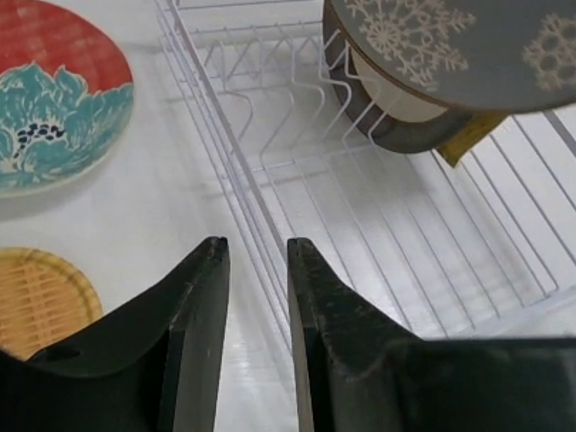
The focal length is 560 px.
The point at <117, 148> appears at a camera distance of 47.9 centimetres.
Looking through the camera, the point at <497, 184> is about 59.8 centimetres away.
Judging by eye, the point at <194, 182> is 48.6 centimetres from the camera.
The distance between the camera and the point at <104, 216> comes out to 44.6 centimetres.
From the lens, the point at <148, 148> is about 48.9 centimetres away.
